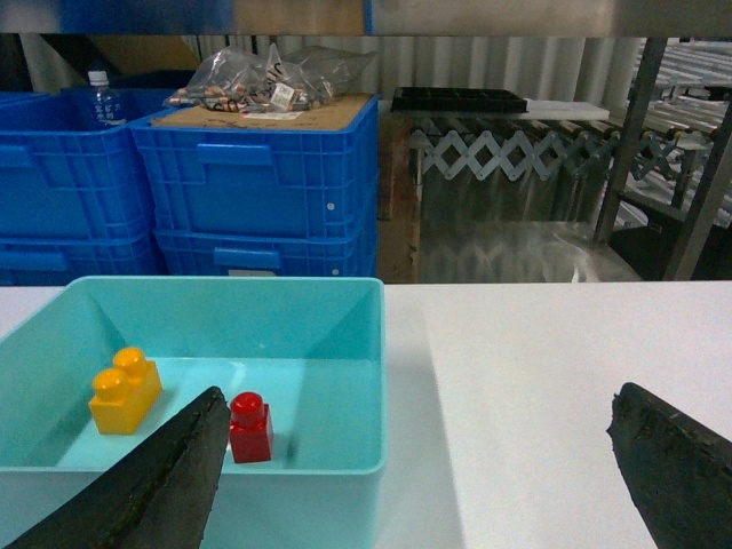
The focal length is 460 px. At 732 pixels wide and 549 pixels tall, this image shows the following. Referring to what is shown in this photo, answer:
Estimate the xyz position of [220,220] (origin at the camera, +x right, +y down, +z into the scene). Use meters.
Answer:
(-0.229, -0.098, 0.693)

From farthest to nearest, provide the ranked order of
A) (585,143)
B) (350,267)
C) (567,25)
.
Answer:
1. (585,143)
2. (567,25)
3. (350,267)

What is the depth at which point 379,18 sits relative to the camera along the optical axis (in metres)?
0.938

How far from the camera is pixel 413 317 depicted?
59.4cm

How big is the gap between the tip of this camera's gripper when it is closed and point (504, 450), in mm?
349

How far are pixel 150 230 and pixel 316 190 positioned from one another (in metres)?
0.277

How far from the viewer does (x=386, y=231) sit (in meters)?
1.115

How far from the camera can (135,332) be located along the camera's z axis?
19.49 inches

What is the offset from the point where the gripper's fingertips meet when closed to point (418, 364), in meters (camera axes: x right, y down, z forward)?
(0.042, 0.065, 0.409)

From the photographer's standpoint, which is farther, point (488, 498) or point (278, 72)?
point (278, 72)

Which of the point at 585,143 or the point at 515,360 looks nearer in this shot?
the point at 515,360

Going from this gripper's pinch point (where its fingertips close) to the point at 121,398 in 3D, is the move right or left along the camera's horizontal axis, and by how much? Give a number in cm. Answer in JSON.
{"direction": "left", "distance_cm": 22.6}

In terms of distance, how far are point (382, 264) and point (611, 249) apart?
29.60 inches

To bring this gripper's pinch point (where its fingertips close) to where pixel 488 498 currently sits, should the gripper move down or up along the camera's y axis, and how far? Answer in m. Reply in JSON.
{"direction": "down", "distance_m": 0.147}

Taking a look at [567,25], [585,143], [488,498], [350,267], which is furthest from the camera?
[585,143]

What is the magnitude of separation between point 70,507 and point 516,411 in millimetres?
437

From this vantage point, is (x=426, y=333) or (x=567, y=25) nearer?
(x=426, y=333)

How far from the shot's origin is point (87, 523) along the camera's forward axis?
0.062 meters

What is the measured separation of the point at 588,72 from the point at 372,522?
87.58 inches

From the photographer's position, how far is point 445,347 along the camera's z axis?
538 millimetres

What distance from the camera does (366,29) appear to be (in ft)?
3.131

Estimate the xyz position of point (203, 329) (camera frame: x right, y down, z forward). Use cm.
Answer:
(-18.2, 4.8, 49.3)

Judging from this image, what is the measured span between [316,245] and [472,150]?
1006 millimetres

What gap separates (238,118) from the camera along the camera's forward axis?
76.6 cm

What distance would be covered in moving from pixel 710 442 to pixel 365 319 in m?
0.407

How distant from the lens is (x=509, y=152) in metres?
1.529

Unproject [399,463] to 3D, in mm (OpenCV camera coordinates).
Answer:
(23, 153, 393)
